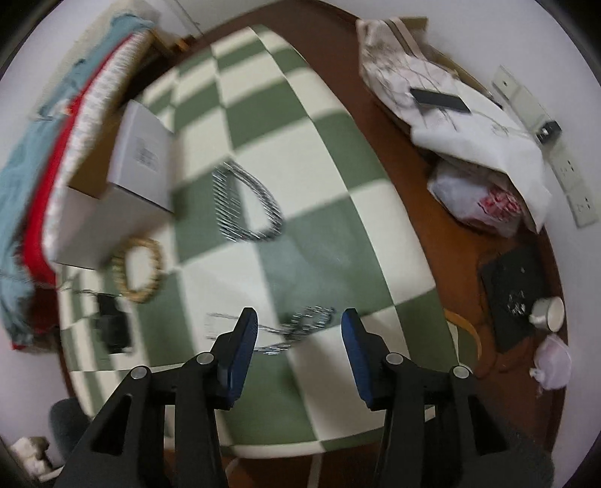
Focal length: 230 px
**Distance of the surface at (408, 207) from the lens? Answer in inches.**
22.2 inches

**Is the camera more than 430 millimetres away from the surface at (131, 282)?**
no

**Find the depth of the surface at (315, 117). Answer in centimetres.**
17.2 centimetres

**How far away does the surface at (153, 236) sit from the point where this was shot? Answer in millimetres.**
195 millimetres

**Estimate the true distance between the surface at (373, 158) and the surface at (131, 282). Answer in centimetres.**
25.5 centimetres

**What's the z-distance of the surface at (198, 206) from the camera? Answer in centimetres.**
18.5 centimetres

